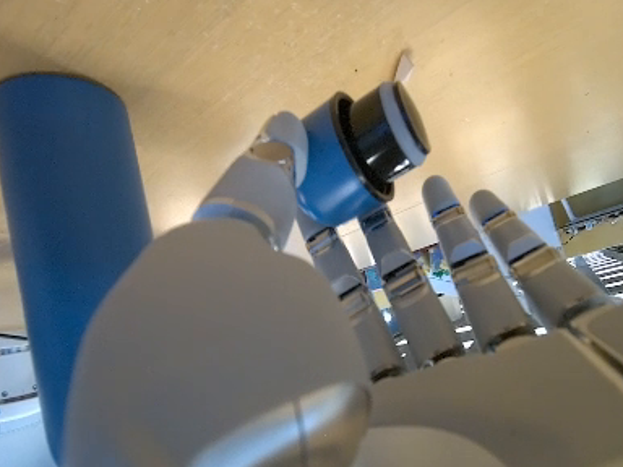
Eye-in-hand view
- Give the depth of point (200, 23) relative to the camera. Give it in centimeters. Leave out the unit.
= 20.9
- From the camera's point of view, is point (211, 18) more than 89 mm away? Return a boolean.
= True
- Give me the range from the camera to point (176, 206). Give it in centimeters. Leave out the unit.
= 44.1
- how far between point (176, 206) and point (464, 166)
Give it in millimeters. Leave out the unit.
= 428
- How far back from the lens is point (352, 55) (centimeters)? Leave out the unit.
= 26.0
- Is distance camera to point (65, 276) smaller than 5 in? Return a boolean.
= False
